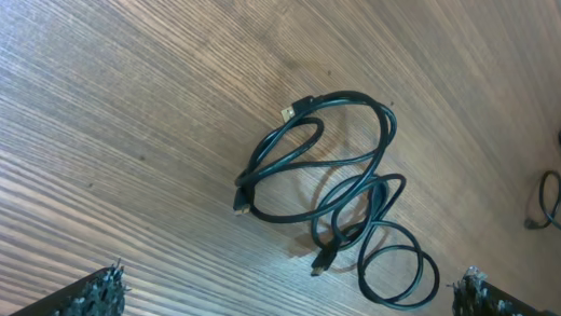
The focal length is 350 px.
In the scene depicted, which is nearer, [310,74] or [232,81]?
[232,81]

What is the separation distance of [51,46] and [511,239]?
2.154 ft

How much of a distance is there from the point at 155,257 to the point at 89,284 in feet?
0.739

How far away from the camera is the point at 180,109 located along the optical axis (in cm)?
27.7

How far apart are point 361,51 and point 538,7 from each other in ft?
1.017

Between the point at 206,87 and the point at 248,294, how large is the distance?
20.2cm

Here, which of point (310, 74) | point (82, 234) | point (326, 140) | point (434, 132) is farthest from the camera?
point (434, 132)

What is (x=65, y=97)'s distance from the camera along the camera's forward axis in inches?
9.51

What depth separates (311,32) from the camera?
12.40 inches

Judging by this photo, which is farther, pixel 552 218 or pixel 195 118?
pixel 552 218

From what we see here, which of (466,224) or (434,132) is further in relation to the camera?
(466,224)

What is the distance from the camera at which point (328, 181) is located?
0.359 m

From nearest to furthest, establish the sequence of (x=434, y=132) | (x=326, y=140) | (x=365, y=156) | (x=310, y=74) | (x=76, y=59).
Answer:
(x=76, y=59) → (x=310, y=74) → (x=326, y=140) → (x=365, y=156) → (x=434, y=132)

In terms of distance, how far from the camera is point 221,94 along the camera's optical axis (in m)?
0.290

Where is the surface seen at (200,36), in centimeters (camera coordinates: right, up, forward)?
(-6.1, 9.3, 27.3)

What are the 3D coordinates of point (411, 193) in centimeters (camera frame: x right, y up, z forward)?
(16.1, -4.4, 42.0)

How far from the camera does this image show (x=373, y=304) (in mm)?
432

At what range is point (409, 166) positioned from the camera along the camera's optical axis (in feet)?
1.342

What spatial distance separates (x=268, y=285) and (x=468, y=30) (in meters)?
0.370

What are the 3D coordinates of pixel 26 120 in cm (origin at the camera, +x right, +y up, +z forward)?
(-16.6, 2.5, 23.4)

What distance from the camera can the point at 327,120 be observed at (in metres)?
0.343

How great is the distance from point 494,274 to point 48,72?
648mm

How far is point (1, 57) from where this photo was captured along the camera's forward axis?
223mm
